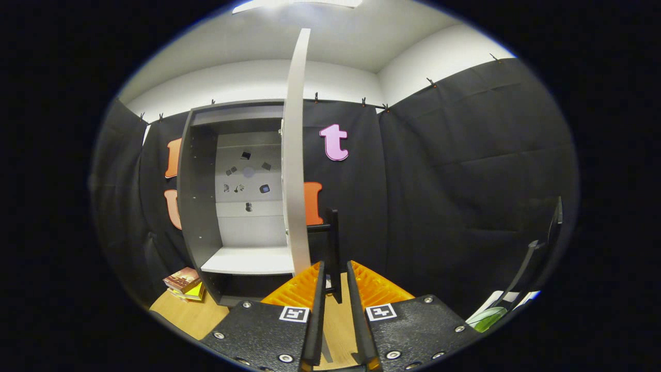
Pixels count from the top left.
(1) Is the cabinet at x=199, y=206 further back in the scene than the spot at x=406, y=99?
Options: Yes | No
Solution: No
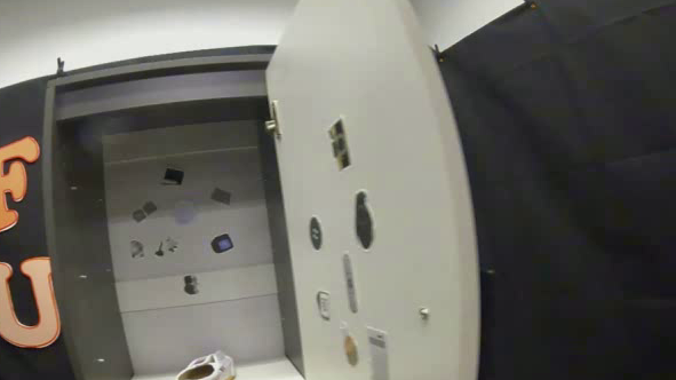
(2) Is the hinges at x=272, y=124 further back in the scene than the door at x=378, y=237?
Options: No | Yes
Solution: Yes
